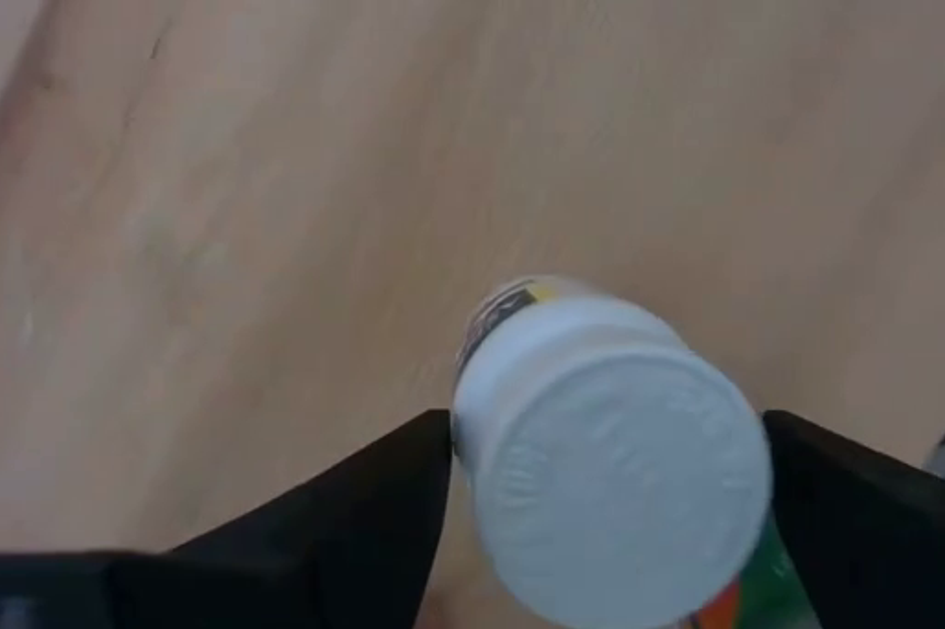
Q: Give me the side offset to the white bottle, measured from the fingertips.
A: Left: 0.1 in.
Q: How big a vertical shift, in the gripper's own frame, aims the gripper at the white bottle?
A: Up: 0.6 in.
